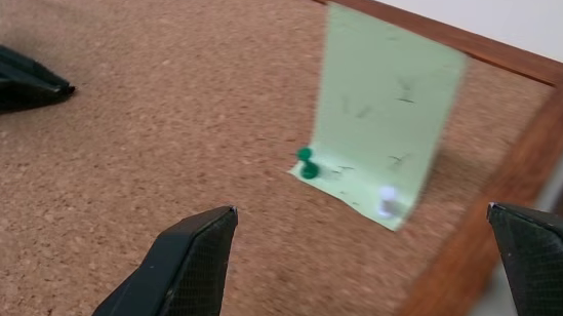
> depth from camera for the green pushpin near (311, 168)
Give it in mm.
Approximately 170 millimetres.
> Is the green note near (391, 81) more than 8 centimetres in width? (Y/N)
N
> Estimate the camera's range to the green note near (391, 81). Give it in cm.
About 14.4 centimetres from the camera.
